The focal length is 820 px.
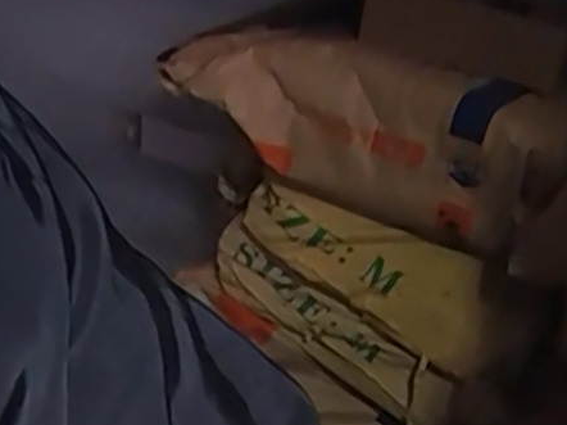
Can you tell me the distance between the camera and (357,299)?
1126 millimetres

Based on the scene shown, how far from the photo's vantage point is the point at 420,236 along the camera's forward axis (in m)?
1.028

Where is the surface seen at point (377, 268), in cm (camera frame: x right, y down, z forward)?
(12.6, 7.5, 108.7)

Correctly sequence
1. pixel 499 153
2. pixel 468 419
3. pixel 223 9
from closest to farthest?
pixel 499 153 → pixel 468 419 → pixel 223 9

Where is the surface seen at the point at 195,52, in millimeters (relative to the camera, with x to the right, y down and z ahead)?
(-119, -218, 1127)

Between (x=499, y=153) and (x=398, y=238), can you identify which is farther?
(x=398, y=238)

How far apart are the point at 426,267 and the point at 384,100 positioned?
217mm

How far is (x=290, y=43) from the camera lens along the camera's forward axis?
3.503ft

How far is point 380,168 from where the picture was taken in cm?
100.8

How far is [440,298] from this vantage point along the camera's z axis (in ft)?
3.362

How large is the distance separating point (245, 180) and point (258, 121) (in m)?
0.310

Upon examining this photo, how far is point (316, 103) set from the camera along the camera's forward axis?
101.8 cm

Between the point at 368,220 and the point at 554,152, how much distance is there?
0.279 meters

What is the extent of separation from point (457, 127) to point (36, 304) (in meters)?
0.804

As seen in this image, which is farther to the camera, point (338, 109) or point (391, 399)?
point (391, 399)

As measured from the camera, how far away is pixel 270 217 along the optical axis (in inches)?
46.23

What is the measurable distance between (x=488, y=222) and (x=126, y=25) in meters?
0.973

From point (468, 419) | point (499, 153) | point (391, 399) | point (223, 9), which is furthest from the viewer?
point (223, 9)

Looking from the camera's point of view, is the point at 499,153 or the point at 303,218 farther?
the point at 303,218

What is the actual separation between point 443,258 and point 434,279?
3.4 centimetres

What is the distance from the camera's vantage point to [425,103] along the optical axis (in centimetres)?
99.4

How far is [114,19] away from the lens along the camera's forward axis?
166.1 cm

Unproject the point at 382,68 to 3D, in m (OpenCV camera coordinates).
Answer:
(0.124, -0.179, 1.018)
